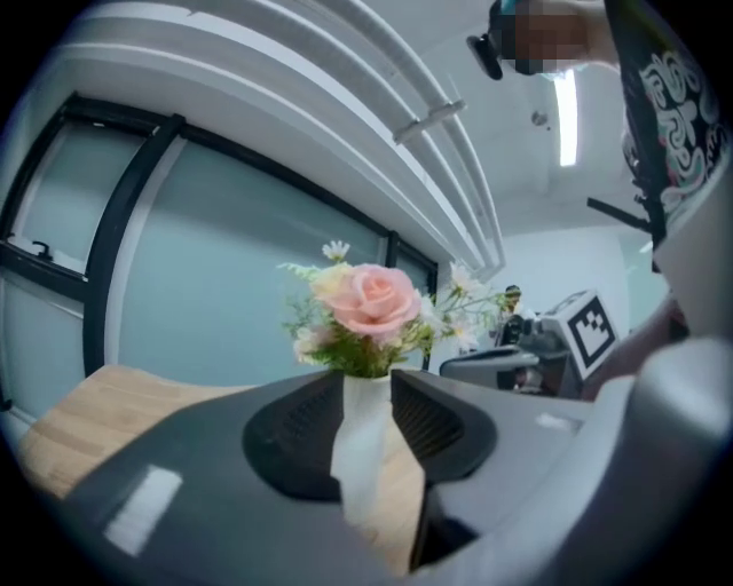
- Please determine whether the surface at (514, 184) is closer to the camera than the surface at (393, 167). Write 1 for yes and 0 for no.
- 0
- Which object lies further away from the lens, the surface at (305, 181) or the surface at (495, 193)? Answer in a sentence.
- For the surface at (305, 181) versus the surface at (495, 193), the deeper object is the surface at (495, 193).
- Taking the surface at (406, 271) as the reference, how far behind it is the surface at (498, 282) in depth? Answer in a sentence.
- The additional distance from the camera to the surface at (498, 282), beyond the surface at (406, 271), is 0.60 m.
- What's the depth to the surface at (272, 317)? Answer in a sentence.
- The surface at (272, 317) sits 0.84 m from the camera.
